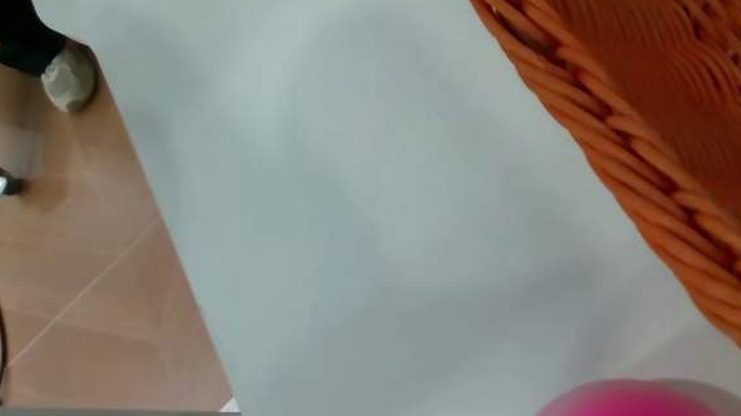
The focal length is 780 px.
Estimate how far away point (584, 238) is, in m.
0.250
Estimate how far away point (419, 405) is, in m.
0.267
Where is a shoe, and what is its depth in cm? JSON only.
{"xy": [68, 76], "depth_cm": 175.3}
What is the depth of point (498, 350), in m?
0.257
